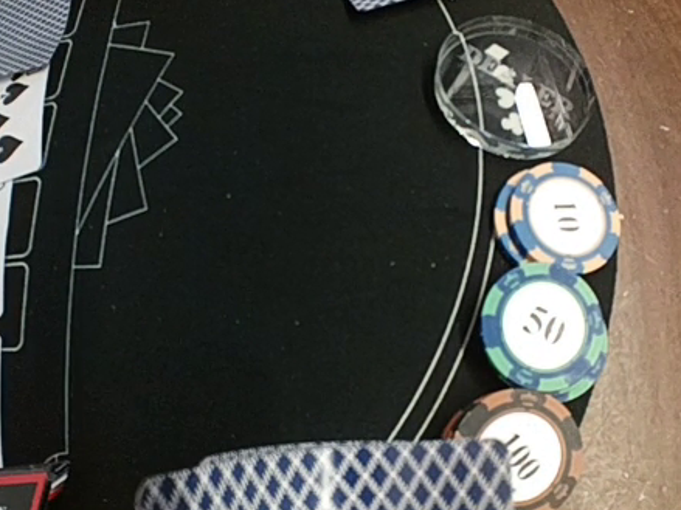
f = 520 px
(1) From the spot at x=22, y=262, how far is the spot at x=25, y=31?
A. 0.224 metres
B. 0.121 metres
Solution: B
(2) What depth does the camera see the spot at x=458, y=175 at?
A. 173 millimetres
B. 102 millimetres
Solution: A
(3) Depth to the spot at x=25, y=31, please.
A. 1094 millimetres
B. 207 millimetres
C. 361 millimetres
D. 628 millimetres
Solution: B
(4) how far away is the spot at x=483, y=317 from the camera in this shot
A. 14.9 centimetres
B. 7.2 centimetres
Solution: A
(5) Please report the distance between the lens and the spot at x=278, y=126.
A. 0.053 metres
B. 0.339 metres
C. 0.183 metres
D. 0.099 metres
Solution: C
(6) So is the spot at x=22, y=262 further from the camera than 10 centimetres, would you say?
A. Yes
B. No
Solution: A
